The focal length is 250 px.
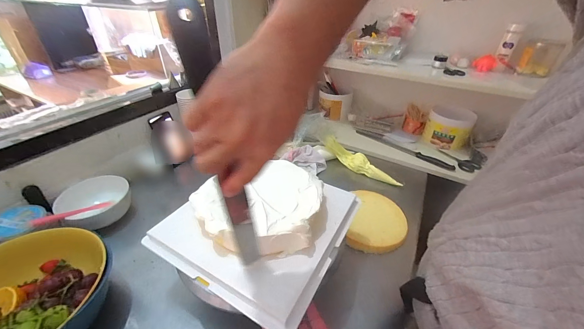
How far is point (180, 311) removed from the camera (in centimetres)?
45.7

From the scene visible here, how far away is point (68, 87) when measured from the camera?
1.433 meters

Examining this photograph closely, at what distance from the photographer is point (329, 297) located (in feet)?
1.571

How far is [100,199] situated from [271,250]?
1.683 feet

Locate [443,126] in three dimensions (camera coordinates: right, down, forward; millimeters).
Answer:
(529, -134, 880)

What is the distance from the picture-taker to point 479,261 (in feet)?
0.752

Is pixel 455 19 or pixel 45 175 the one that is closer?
pixel 45 175

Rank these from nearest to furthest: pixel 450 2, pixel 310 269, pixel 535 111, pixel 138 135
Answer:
pixel 535 111
pixel 310 269
pixel 138 135
pixel 450 2

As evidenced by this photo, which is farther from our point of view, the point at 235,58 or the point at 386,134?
the point at 386,134

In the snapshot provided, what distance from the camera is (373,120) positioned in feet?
3.403

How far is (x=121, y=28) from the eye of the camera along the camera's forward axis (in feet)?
5.322

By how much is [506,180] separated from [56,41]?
7.418 ft

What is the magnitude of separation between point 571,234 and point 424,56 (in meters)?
0.942

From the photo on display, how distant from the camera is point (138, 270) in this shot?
1.689 feet

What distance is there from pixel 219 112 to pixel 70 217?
56.5 centimetres

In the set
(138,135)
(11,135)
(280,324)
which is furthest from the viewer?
(138,135)

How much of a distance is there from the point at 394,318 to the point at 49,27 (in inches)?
86.85

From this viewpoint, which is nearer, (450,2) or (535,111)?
(535,111)

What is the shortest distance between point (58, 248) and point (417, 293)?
0.649 meters

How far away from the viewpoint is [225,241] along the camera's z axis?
14.97 inches

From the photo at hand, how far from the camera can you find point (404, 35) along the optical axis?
898mm

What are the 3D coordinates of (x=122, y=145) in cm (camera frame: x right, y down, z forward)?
(-47.4, -5.3, 70.4)

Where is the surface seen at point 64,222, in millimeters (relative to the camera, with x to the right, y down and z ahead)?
(-473, 120, 524)
